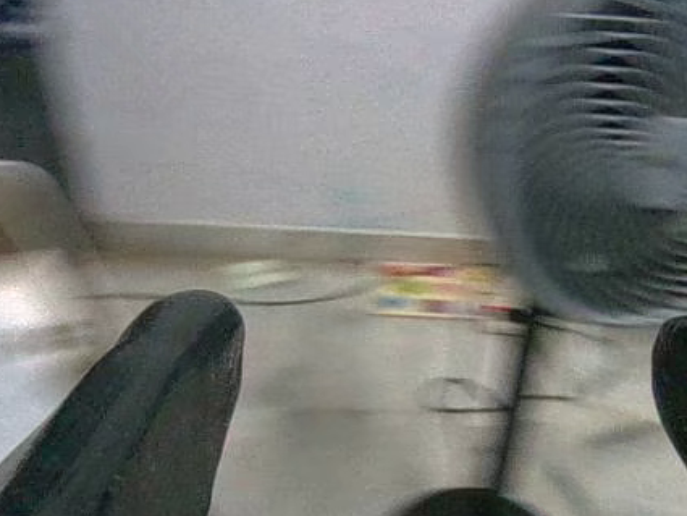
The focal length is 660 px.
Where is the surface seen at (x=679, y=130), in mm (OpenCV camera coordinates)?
(215, -82, 407)

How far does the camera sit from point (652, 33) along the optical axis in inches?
15.23

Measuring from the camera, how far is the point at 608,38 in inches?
15.24

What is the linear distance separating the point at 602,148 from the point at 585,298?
0.11 metres

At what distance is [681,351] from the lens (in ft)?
0.30

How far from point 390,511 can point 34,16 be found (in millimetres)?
911

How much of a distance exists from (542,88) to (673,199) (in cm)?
12.1

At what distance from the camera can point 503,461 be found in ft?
2.36

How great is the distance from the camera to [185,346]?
0.08 metres

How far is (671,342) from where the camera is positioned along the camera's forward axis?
3.72 inches

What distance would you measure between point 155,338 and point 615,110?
39.0 cm

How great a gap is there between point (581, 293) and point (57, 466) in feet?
1.43

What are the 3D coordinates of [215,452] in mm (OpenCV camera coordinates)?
(-18, 28, 94)

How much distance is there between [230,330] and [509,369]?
0.62 m

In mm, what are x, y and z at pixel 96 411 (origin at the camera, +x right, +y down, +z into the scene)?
(-25, 16, 68)

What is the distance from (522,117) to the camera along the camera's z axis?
40.6 centimetres

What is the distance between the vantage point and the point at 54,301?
0.923ft

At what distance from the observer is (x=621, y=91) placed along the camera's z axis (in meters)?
0.40

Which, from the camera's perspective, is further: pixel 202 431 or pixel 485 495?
pixel 485 495
